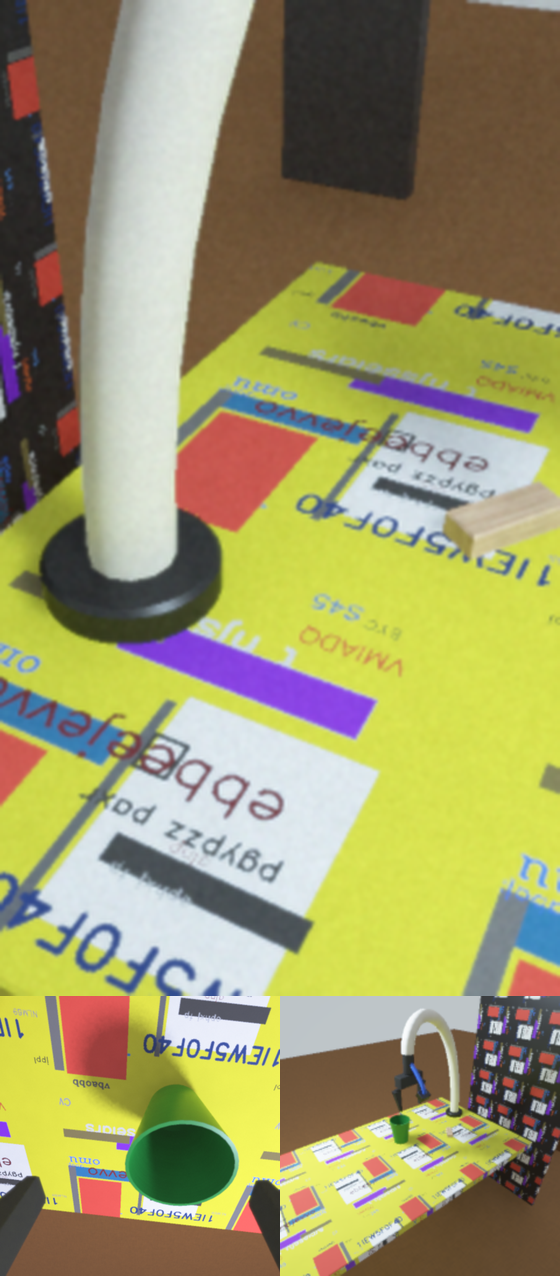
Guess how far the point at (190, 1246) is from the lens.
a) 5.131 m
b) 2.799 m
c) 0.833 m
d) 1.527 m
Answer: d
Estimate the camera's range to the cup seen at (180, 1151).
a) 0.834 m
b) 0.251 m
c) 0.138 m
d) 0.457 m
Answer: b
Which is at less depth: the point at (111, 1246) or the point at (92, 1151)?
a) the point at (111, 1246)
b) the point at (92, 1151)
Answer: b
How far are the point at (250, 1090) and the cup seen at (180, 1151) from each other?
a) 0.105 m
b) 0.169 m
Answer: a
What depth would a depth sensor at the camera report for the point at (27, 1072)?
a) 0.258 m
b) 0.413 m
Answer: a
